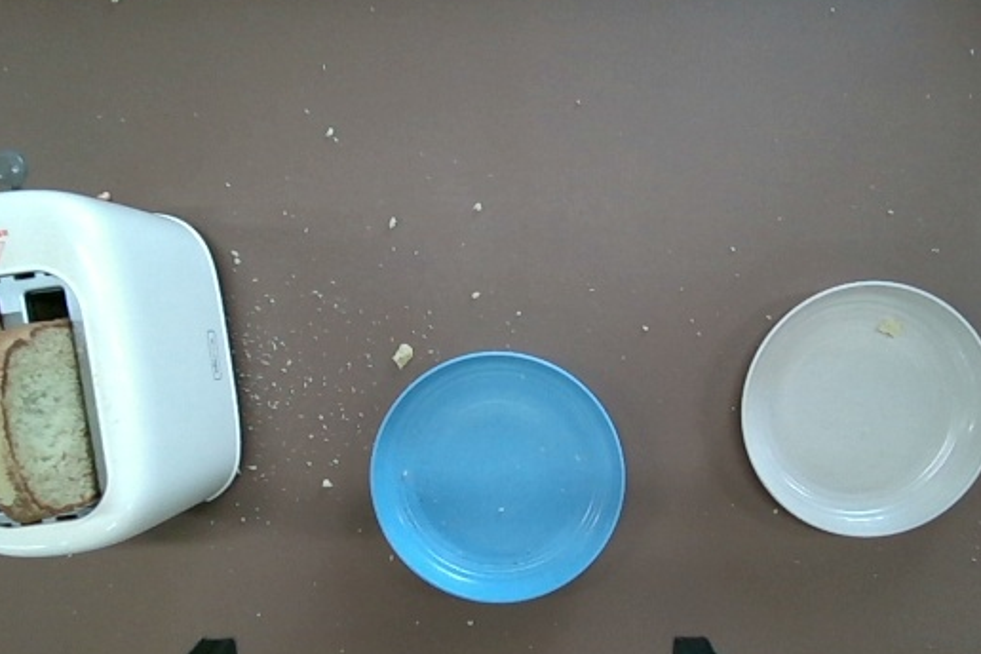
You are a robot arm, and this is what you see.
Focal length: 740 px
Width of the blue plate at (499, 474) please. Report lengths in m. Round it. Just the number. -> 0.20
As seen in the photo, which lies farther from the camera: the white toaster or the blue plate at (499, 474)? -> blue plate
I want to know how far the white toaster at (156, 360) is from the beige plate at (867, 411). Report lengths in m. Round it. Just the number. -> 0.51
